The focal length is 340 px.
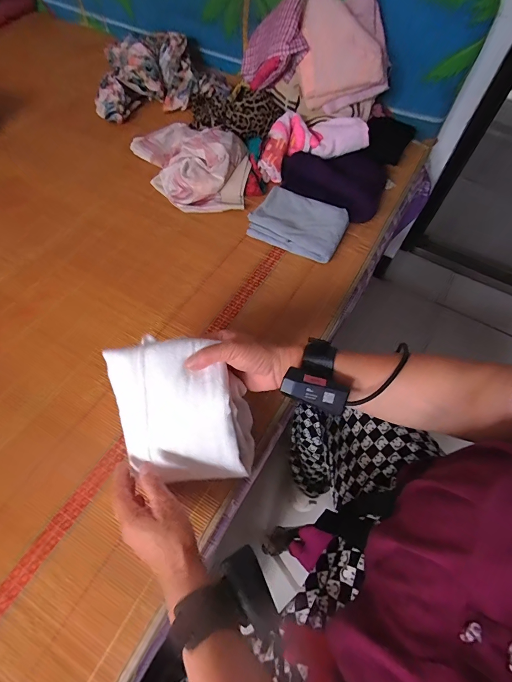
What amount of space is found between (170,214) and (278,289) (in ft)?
0.967

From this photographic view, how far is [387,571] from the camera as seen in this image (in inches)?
10.11

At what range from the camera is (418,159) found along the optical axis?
911 mm

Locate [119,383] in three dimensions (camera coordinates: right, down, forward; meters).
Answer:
(-0.161, 0.051, 0.399)

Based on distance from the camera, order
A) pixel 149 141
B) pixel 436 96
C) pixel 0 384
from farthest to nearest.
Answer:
pixel 436 96 > pixel 149 141 > pixel 0 384

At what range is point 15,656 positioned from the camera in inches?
14.86

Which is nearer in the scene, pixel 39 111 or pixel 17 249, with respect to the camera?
pixel 17 249

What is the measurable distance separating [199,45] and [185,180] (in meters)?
0.582

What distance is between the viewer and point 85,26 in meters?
1.174

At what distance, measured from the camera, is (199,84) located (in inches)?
36.31

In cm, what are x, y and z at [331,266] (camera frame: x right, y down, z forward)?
(15.2, -15.0, 68.2)

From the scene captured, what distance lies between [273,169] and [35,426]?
66.9cm

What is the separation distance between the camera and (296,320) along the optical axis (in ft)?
2.121

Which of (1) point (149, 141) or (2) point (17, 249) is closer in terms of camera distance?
(2) point (17, 249)

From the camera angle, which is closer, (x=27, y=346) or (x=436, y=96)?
(x=27, y=346)

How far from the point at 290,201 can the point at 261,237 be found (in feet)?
0.344

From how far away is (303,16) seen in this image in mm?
684

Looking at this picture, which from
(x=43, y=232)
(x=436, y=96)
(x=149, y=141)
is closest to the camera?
(x=43, y=232)

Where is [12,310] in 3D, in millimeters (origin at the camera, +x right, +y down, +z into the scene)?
(-424, -52, 589)

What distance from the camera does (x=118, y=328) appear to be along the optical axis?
0.586 m

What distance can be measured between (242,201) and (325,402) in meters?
0.562

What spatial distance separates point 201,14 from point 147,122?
1.129 feet

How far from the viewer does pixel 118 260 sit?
64.9cm
